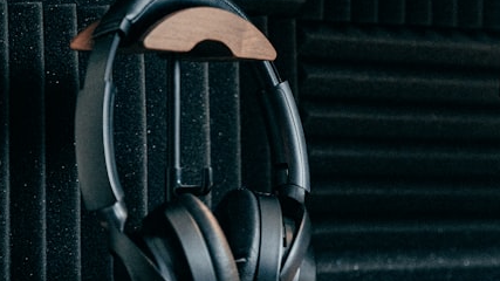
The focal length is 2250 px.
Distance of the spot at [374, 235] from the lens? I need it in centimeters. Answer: The depth is 139.8 cm.
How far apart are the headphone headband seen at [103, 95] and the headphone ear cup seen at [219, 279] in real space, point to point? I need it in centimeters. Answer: Approximately 11.1 cm.
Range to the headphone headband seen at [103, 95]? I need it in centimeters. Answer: 113.1 cm from the camera.
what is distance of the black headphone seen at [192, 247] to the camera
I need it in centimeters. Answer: Approximately 111.4 cm.
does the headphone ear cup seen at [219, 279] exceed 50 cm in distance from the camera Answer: Yes.
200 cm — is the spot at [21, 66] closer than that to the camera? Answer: Yes.
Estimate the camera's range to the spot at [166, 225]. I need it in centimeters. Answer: The spot at [166, 225] sits about 112.5 cm away.
